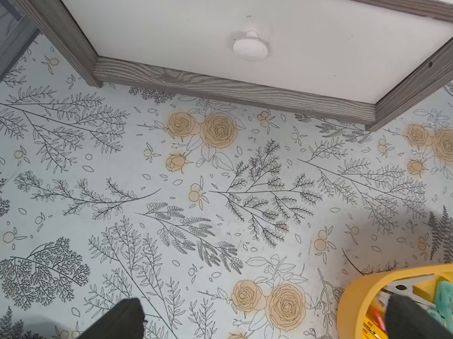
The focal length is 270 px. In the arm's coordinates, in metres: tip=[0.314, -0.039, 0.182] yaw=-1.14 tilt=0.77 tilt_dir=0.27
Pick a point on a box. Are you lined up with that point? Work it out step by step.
Box: pixel (348, 312)
Spot straight below the gripper: (234, 265)
Gap right in the picture ≈ 0.099 m
Gap up in the picture ≈ -0.034 m
Picture right, in the arm's axes = (cos(yaw), sin(yaw)) = (cos(-1.14), sin(-1.14)) = (0.418, -0.909)
Picture up, in the arm's axes = (-sin(yaw), cos(yaw)) = (0.909, 0.418)
Move = gap right · picture right + gap up · picture up = 0.099 · (0.418, -0.909) + (-0.034) · (0.909, 0.418) = (0.010, -0.104) m
Target = tip + move = (0.314, -0.039) + (0.010, -0.104) = (0.324, -0.143) m
Length of the move = √(0.010² + (-0.104)²) = 0.104 m
Lined up (within 0.02 m)? 0.104 ≥ 0.02, so no
